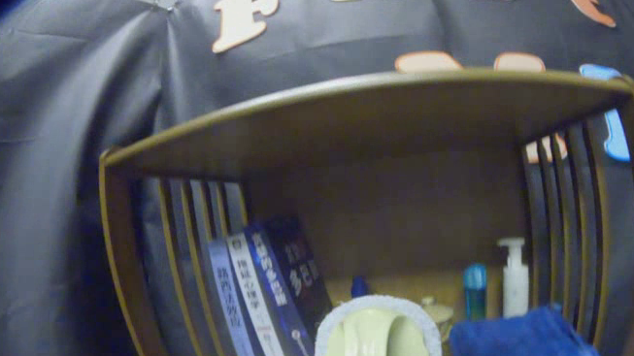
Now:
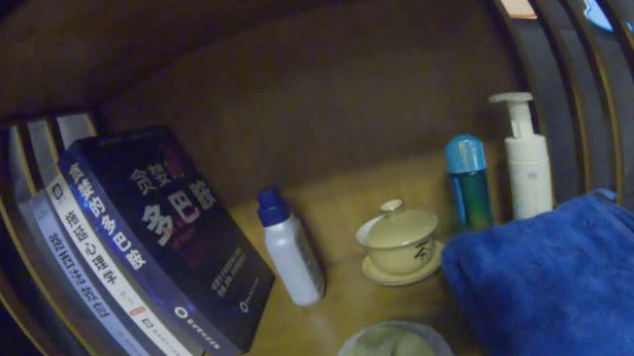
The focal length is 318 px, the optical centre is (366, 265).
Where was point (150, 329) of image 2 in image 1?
[266, 341]
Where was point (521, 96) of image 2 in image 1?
[518, 241]
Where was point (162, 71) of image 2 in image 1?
[301, 176]
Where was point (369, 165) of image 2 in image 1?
[420, 271]
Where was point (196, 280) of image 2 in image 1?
[308, 319]
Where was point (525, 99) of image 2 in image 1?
[519, 244]
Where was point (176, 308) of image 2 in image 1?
[293, 332]
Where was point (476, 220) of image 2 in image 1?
[474, 317]
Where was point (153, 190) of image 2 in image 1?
[294, 261]
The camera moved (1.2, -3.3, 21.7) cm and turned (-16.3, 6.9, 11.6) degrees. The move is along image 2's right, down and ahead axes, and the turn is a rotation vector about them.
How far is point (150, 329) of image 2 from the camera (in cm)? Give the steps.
In image 1: (266, 341)
Lens distortion: too large to triangulate
Depth by eye ~ 24.6 cm
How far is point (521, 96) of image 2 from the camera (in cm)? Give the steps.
In image 1: (518, 241)
Lens distortion: too large to triangulate
Depth by eye ~ 22.6 cm
